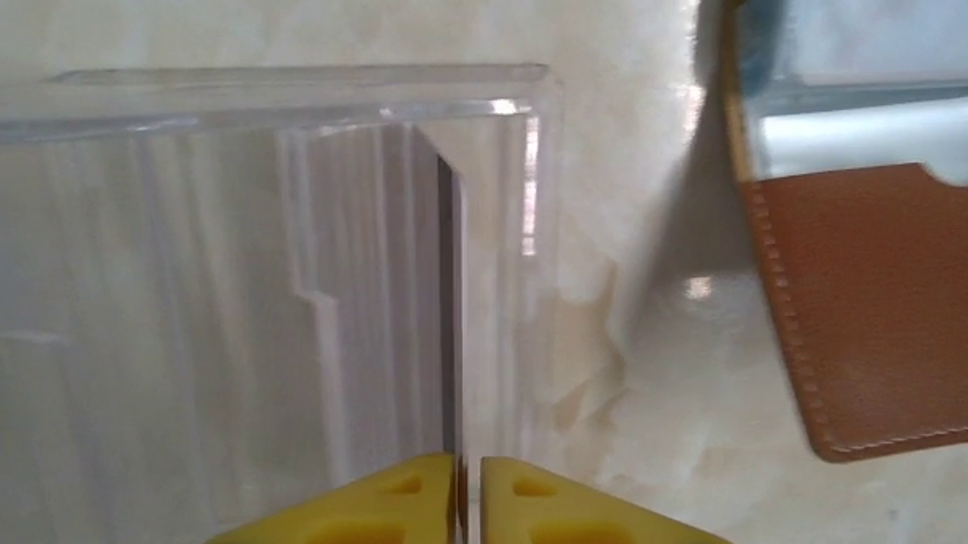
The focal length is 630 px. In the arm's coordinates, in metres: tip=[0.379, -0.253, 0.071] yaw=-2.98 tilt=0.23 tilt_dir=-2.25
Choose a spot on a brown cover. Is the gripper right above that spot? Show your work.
Brown cover: at (869, 252)
Where the gripper would land: (429, 336)
Gap right in the picture ≈ 0.090 m
Gap up in the picture ≈ 0.023 m
Picture right, in the arm's axes = (cos(yaw), sin(yaw)) = (cos(-2.98), sin(-2.98)) = (-0.987, -0.161)
Picture up, in the arm's axes = (-sin(yaw), cos(yaw)) = (0.161, -0.987)
Move = gap right * picture right + gap up * picture up = 0.090 * (-0.987, -0.161) + 0.023 * (0.161, -0.987) = (-0.085, -0.037) m
New position = tip + move = (0.379, -0.253) + (-0.085, -0.037) = (0.294, -0.290) m
Distance to move = sqrt((-0.085)^2 + (-0.037)^2) = 0.093 m
Lined up (within 0.02 m)? 0.093 >= 0.02, so no
